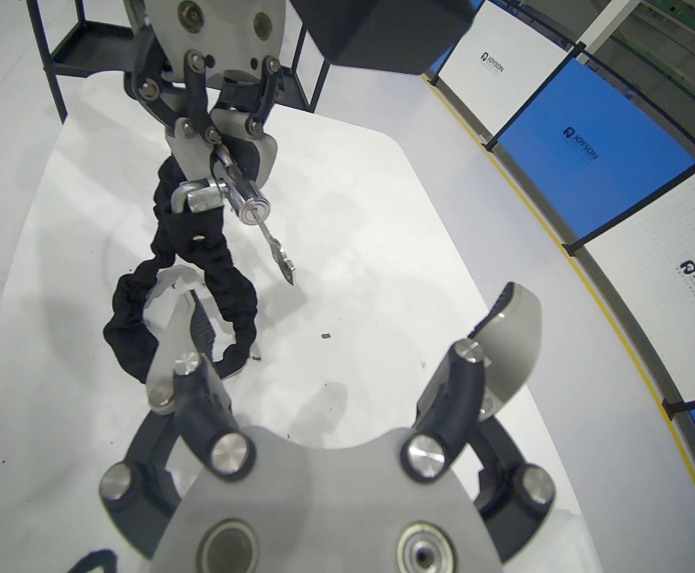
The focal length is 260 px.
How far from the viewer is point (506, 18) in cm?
291.9

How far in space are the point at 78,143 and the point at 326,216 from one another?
0.322m

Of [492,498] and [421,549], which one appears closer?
[421,549]

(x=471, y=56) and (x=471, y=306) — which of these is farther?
(x=471, y=56)

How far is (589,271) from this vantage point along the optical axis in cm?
260.2

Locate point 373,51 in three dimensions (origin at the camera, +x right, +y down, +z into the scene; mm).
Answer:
(12, -76, 82)

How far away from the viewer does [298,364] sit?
27.1 centimetres

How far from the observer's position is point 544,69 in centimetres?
273.4

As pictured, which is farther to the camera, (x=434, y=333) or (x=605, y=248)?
(x=605, y=248)

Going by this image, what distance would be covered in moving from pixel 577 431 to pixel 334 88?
10.732ft

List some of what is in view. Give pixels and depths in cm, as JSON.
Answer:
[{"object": "bench", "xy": [351, 179], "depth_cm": 47.9}]

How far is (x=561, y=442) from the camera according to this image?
1335 mm

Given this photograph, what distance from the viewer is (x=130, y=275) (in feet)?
0.699

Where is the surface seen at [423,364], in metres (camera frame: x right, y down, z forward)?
(0.111, 0.115, 0.335)

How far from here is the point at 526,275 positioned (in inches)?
83.44

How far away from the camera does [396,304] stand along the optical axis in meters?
0.368

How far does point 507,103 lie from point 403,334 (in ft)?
13.914

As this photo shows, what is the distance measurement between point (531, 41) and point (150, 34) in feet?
14.939
